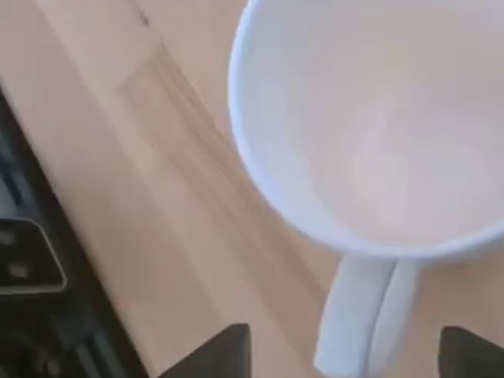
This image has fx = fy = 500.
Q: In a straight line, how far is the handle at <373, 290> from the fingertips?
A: About 1.6 cm straight-line.
